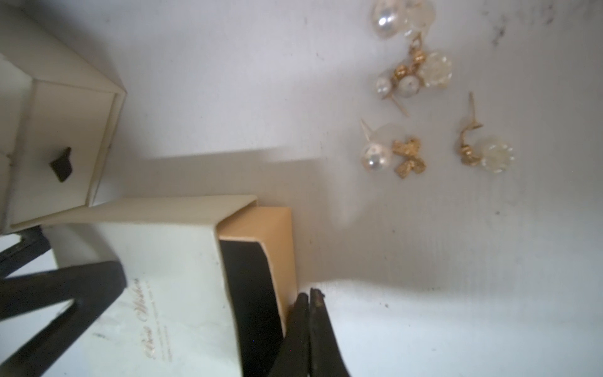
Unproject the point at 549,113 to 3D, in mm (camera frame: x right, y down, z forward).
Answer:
(93, -26, 79)

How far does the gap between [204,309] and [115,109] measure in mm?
109

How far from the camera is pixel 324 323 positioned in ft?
0.246

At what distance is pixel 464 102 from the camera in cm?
8.4

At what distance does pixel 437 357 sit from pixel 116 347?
0.169 meters

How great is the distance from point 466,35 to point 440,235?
0.248 feet

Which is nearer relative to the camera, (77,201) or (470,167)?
(470,167)

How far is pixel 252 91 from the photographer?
0.098 m

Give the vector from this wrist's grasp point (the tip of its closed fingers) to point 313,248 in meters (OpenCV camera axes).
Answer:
(0.005, -0.020, 0.015)

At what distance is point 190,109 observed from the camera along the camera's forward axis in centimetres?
10.6

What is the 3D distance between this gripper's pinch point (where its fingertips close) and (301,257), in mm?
23

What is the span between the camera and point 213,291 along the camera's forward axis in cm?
8.9

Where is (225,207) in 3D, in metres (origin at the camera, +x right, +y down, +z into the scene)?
(-0.034, 0.009, 0.094)

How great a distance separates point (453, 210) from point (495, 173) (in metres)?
0.020

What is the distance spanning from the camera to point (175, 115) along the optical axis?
0.359ft

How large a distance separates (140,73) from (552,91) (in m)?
0.180

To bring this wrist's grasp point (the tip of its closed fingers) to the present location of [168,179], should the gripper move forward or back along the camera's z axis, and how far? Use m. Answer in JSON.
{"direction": "forward", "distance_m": 0.024}

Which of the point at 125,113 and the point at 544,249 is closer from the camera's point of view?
the point at 544,249

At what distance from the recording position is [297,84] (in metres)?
0.094

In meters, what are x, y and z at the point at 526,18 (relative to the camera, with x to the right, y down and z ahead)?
(0.080, -0.056, 0.075)

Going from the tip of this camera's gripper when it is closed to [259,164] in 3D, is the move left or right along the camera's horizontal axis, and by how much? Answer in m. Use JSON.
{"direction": "left", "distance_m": 0.022}

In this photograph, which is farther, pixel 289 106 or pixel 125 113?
pixel 125 113

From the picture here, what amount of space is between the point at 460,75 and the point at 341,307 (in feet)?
0.372

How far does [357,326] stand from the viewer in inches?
4.48

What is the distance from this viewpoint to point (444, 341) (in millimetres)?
105
